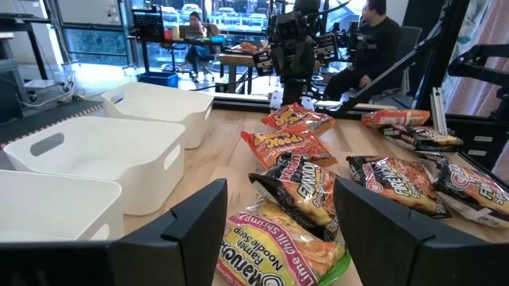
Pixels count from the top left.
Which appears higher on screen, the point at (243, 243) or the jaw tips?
The jaw tips
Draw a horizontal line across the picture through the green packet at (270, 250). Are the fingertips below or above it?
Above
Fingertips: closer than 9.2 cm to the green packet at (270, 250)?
No
